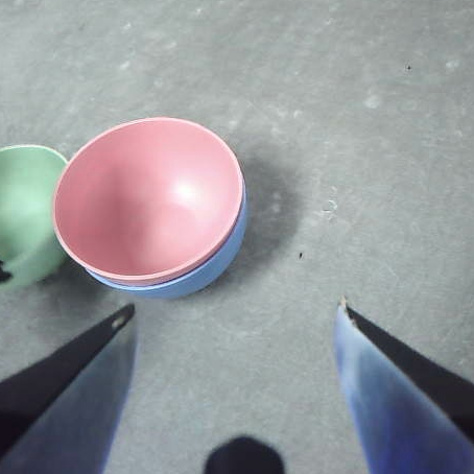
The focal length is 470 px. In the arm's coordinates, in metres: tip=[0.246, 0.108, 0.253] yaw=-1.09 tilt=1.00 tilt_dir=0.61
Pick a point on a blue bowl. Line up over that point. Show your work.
Blue bowl: at (190, 283)
Where the gripper would land: (301, 462)
Offset right in the picture: about -0.070 m
Offset up in the picture: about 0.112 m
Picture right, in the arm's axes = (cos(yaw), sin(yaw)) = (cos(-1.09), sin(-1.09)) = (0.462, -0.887)
Picture up, in the arm's axes = (-sin(yaw), cos(yaw)) = (0.887, 0.462)
Move = offset right * picture right + offset up * picture up = -0.070 * (0.462, -0.887) + 0.112 * (0.887, 0.462) = (0.067, 0.114) m
Goal = tip + move = (0.246, 0.108) + (0.067, 0.114) = (0.313, 0.222) m
Distance to move = sqrt(0.067^2 + 0.114^2) = 0.132 m
Lined up before moving (within 0.02 m)? 0.132 >= 0.02, so no
